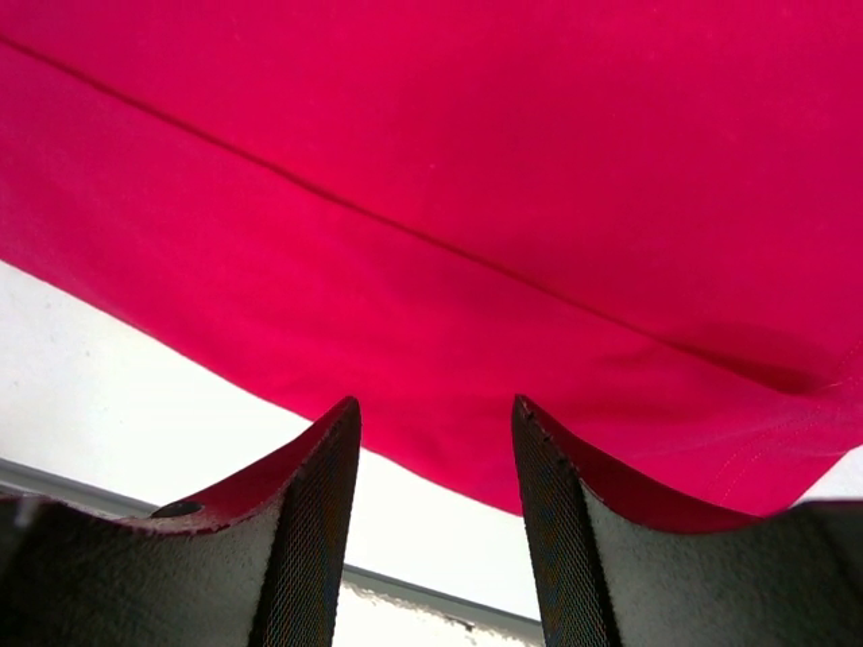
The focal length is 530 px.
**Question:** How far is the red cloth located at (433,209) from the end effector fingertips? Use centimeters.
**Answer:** 8.0 cm

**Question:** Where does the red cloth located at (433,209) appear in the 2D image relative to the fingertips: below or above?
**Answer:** above

